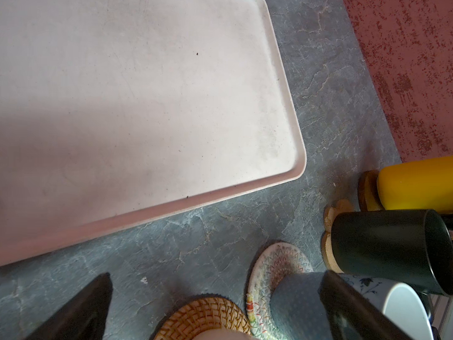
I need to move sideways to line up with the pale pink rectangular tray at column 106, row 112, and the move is 9.1 cm to the left.
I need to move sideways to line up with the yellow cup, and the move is 29.6 cm to the right.
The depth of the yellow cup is 28.9 cm.
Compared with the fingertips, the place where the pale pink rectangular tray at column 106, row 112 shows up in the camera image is higher.
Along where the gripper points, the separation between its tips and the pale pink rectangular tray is 12.0 cm.
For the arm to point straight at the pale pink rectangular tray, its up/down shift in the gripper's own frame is 4.2 cm up.
